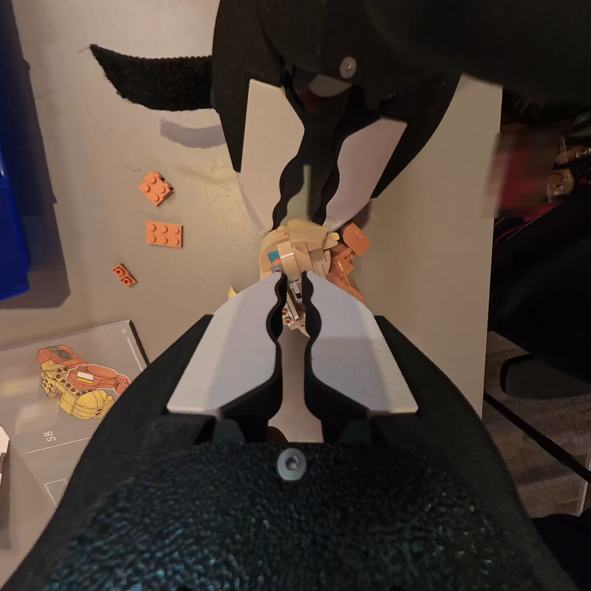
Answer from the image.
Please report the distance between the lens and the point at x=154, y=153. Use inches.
6.7
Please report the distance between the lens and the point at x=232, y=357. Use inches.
3.0
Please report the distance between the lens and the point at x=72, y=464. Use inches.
8.7
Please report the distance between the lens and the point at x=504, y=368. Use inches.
15.8
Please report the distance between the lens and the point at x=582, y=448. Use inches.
57.6
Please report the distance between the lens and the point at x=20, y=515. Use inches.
9.1
